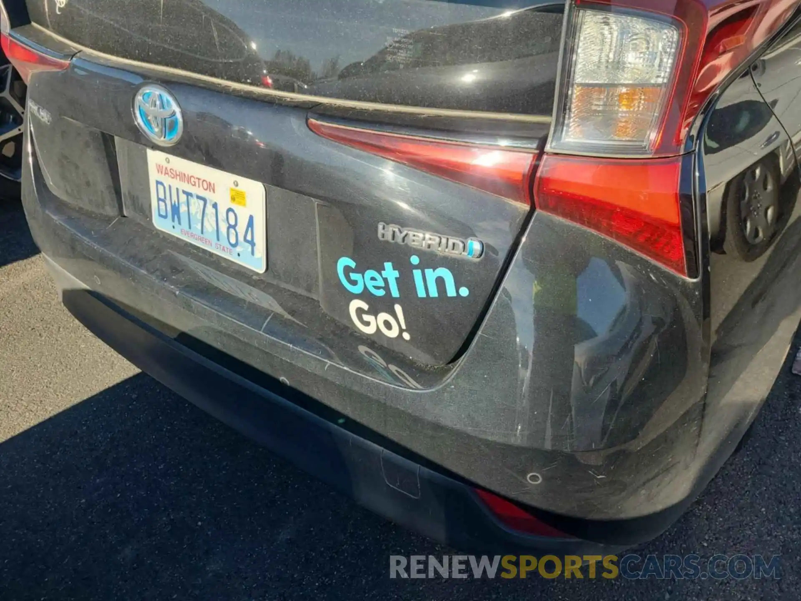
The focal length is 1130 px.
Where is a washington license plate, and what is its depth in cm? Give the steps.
Location: (210, 209)
Opposite edges: (147, 166), (266, 248)
Size in the image = sqrt((266 - 147)^2 + (248 - 166)^2) = 145 px
Physical size ≈ 25.0 cm
Depth = focal length * physical size / size in the image = 1130 * 25.0 / 145 = 194.8 cm
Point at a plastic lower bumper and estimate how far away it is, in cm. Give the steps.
Location: (310, 438)
Opposite edges: (46, 258), (606, 551)
Size in the image = sqrt((606 - 46)^2 + (551 - 258)^2) = 632 px
Physical size ≈ 109.5 cm
Depth = focal length * physical size / size in the image = 1130 * 109.5 / 632 = 195.8 cm
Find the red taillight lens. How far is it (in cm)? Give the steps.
Location: (444, 158)
Opposite edges: (308, 126), (528, 179)
Size in the image = sqrt((528 - 308)^2 + (179 - 126)^2) = 226 px
Physical size ≈ 32.8 cm
Depth = focal length * physical size / size in the image = 1130 * 32.8 / 226 = 164.0 cm
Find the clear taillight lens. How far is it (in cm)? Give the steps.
Location: (614, 82)
Opposite edges: (593, 151), (635, 17)
Size in the image = sqrt((635 - 593)^2 + (151 - 17)^2) = 140 px
Physical size ≈ 19.4 cm
Depth = focal length * physical size / size in the image = 1130 * 19.4 / 140 = 156.6 cm
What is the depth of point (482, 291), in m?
1.692
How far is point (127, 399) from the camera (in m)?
2.651
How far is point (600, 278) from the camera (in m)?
1.619
